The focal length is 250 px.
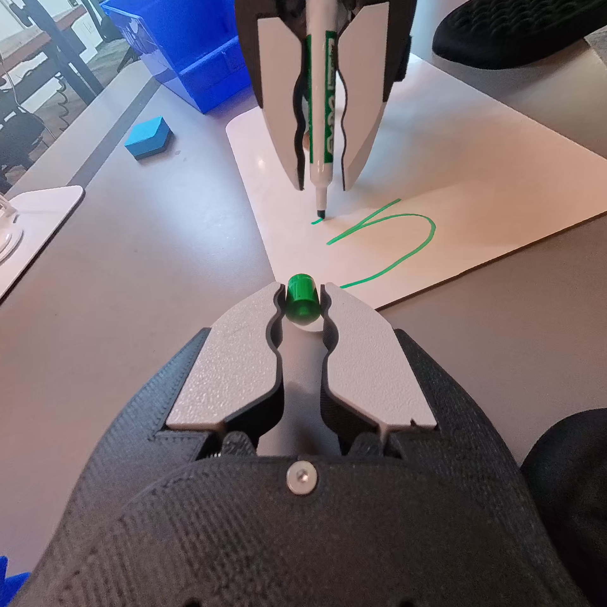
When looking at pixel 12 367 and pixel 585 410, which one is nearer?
pixel 585 410

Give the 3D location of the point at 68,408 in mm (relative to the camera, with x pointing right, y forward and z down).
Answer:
(-171, 185, 76)

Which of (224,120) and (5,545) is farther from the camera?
(224,120)

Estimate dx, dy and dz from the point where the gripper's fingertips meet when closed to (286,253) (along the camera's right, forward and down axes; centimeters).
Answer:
(-1.3, 5.6, -3.1)

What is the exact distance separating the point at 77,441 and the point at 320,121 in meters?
0.265

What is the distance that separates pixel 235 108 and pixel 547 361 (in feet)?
1.393

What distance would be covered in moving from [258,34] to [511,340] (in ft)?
0.726

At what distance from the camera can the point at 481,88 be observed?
233 mm

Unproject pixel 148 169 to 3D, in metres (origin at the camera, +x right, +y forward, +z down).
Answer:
(-0.199, 0.327, -0.172)

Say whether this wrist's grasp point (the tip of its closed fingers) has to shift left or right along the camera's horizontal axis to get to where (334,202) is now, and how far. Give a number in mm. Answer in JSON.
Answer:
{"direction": "right", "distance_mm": 27}

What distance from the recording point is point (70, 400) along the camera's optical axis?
0.188 metres

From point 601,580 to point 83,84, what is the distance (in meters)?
2.748

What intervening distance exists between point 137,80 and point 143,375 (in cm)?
64.9

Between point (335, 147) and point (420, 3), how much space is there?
30.4 centimetres

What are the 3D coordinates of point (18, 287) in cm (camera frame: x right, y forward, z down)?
(-30.9, 27.6, -1.8)

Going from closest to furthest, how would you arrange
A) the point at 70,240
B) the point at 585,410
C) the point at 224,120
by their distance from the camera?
the point at 585,410
the point at 70,240
the point at 224,120

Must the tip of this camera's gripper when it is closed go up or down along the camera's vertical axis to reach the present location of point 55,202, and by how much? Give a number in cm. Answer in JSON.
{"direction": "up", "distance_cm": 12.7}

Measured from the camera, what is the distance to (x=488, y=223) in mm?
168

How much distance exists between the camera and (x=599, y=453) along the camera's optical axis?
9.5 centimetres

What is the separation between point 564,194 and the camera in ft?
0.537

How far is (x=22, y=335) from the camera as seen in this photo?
236 millimetres

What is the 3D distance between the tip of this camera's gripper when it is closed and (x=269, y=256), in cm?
7.1

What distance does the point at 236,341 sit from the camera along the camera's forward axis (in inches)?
3.48

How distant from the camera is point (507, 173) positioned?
0.599 feet

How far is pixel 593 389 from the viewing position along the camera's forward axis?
4.57 inches

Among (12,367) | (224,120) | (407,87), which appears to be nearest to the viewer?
(12,367)

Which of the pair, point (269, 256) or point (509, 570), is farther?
point (269, 256)
